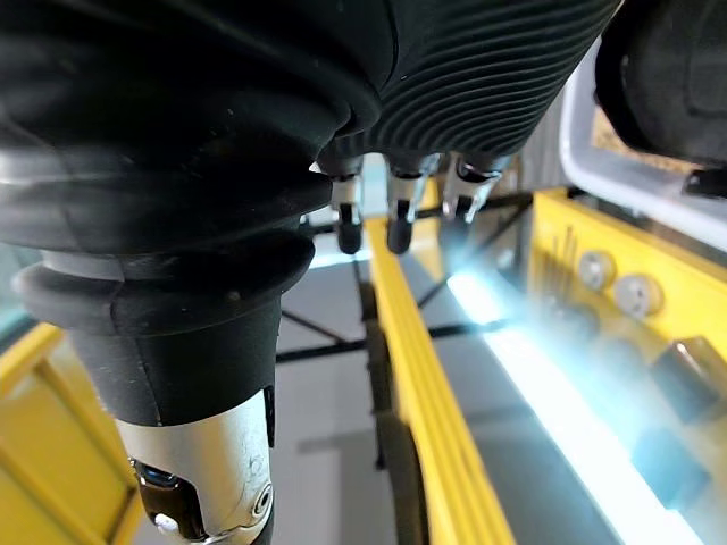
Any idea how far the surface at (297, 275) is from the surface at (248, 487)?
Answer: about 6.1cm
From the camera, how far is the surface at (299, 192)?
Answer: about 6.5cm
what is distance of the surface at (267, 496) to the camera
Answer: about 9.8cm
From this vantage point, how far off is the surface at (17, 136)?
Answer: about 4.3cm
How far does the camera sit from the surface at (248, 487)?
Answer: about 9.2cm
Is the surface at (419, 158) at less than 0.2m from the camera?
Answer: yes
